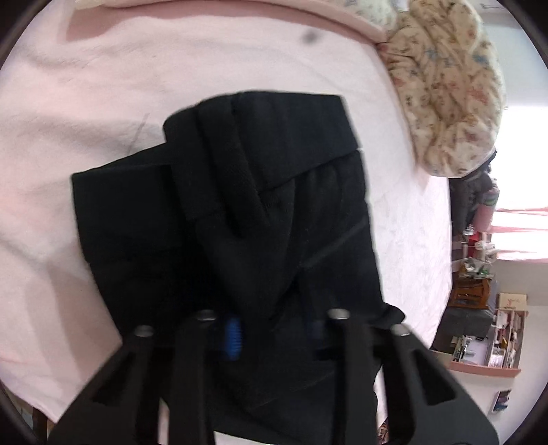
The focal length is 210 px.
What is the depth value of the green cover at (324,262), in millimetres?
No green cover in view, so I can't say.
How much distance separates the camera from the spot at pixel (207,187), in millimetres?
~73 mm
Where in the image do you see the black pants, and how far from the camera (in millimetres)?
(240,212), 78 mm
